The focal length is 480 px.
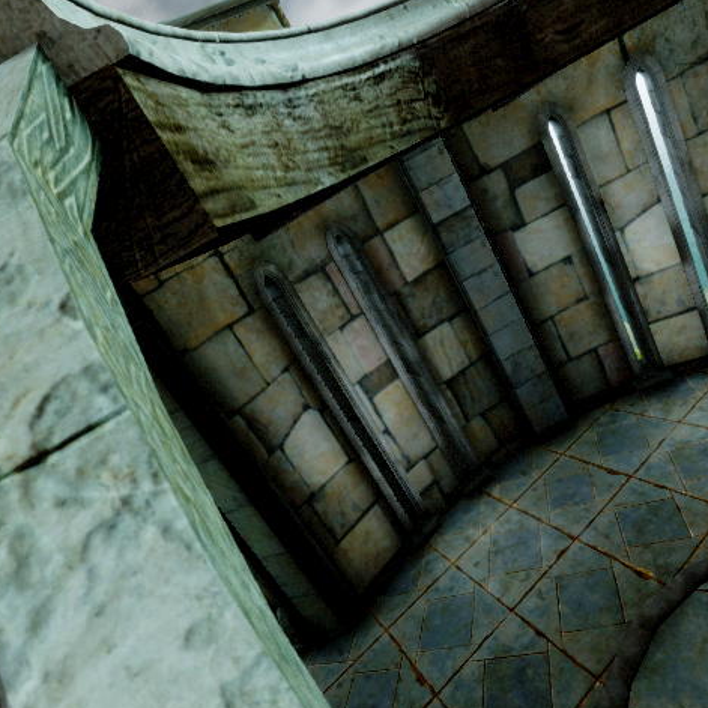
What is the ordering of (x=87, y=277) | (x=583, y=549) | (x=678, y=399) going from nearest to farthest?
(x=87, y=277)
(x=583, y=549)
(x=678, y=399)

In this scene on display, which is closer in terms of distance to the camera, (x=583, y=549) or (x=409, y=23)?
(x=409, y=23)

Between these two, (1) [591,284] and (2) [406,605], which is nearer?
(2) [406,605]

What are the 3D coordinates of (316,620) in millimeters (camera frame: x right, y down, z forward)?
(-366, 2784, 5181)

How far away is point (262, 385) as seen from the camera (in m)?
4.81

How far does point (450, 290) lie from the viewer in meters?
5.55

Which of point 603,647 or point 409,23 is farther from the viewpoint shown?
point 603,647

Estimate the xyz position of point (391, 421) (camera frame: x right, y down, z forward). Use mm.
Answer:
(459, 773, 5565)

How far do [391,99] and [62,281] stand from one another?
196cm

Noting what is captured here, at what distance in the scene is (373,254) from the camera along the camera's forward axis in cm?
530

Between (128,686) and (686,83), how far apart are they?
6.06 m

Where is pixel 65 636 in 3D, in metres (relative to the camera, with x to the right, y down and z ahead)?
(-0.34, 0.34, 0.63)

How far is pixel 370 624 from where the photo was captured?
5.08 meters

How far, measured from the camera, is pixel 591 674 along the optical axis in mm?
3483

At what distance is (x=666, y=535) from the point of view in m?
4.05

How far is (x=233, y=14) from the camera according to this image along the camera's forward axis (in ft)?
15.0

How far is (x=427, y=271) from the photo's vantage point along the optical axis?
17.9 ft

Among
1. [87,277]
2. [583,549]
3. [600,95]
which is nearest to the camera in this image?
[87,277]

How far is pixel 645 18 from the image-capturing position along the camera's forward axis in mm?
2302

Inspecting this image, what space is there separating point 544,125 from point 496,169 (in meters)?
0.66

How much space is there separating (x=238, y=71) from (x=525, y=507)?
16.7 feet

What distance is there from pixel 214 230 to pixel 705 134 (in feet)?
18.0

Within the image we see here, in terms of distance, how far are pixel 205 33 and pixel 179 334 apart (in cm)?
301
